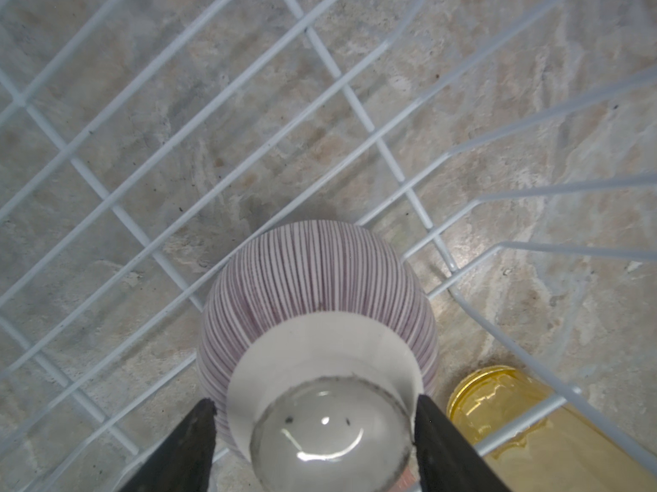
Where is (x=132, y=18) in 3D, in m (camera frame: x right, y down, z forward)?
(-0.093, -0.100, 0.129)

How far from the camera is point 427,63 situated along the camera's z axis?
14.6 centimetres

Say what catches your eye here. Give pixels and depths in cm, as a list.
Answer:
- upturned purple-striped bowl (318,277): 10.0 cm

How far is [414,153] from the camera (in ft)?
0.505

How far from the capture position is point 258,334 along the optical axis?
0.095m

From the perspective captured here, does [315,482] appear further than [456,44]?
No

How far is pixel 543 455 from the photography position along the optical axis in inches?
4.98

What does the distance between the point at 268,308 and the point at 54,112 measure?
14.6 cm

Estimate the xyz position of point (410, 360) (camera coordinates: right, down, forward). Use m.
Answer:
(0.027, 0.037, 0.098)

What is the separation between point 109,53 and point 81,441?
21.4 centimetres

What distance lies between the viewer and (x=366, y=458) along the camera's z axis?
0.086 metres

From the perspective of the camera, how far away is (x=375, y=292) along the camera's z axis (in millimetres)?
101

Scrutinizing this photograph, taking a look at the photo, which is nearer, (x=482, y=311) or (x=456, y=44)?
(x=456, y=44)

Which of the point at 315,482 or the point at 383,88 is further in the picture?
the point at 383,88

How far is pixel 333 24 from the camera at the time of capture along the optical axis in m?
0.139

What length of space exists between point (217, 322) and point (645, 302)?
245mm

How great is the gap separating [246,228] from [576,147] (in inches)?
7.13

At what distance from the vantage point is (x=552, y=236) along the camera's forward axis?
0.558 ft
